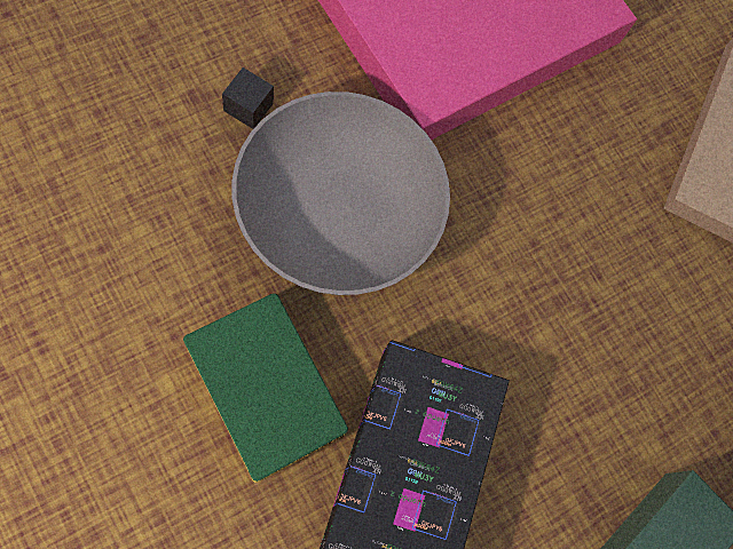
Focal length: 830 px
which is nearer, point column 235, row 442 or the bowl located at column 340, row 193
Tell me briefly. That would be point column 235, row 442.
which is nearer, the sponge located at column 266, row 387 or point column 459, row 45
Tell me briefly. That would be the sponge located at column 266, row 387.
How much distance separates the camera from the block located at column 247, row 97? Tell me briefly. Maybe 61.4 centimeters.
What is the depth value of point column 485, row 71? Tell me briefly. About 63.4 centimeters from the camera.
Point column 246, row 431 is less than 100 centimeters from camera, true? Return a boolean. True
Measure how far point column 600, row 15 and the sponge located at column 266, row 387 are from each other. Tell me briefly. About 39.7 centimeters.
I want to know how far point column 648, row 38 is from the camera. Tell me briefly. The camera is 70.4 centimeters from point column 648, row 38.
